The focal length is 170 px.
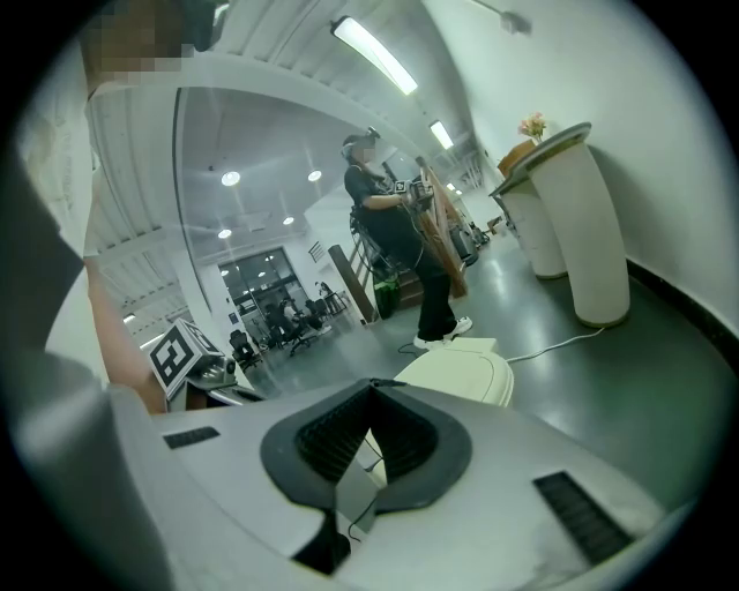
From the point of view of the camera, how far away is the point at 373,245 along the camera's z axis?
3.439 feet

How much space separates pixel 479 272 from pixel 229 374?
2.50 m

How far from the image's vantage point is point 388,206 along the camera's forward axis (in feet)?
3.01

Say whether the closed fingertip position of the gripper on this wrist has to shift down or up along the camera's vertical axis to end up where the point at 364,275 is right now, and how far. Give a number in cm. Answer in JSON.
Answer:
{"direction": "up", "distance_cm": 36.0}

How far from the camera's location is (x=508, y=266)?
168.6 cm

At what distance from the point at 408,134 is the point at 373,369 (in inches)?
141.34

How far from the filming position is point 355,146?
38.56 inches

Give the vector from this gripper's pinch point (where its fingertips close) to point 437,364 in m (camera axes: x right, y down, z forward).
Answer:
(0.142, 0.089, 0.217)

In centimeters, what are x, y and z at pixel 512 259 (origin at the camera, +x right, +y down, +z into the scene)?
(176.8, -42.8, 179.9)

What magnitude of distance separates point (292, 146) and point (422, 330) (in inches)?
204.64

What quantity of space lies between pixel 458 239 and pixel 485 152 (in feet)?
7.53

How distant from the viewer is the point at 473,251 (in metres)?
2.76

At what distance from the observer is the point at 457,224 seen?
2.83 m

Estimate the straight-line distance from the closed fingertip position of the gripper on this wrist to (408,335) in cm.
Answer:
158.6

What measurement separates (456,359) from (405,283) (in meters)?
2.17

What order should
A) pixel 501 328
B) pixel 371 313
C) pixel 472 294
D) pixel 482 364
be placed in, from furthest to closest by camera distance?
1. pixel 371 313
2. pixel 472 294
3. pixel 501 328
4. pixel 482 364

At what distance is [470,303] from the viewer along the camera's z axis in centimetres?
146.3

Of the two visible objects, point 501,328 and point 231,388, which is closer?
point 231,388

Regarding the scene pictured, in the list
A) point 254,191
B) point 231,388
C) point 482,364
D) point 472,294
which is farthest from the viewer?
point 254,191

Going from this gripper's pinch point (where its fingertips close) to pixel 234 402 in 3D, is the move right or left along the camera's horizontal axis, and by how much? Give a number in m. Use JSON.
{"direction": "left", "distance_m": 0.146}

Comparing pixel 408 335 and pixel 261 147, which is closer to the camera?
pixel 408 335

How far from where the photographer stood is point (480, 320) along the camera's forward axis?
1.11 meters

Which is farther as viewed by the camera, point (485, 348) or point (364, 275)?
point (364, 275)

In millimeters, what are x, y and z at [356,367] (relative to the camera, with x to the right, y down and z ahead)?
(-128, 692, 1548)

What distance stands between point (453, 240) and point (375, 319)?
1.81m

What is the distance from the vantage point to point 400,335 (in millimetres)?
1722

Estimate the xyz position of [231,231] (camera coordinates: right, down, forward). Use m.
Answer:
(-4.889, -2.195, 5.022)
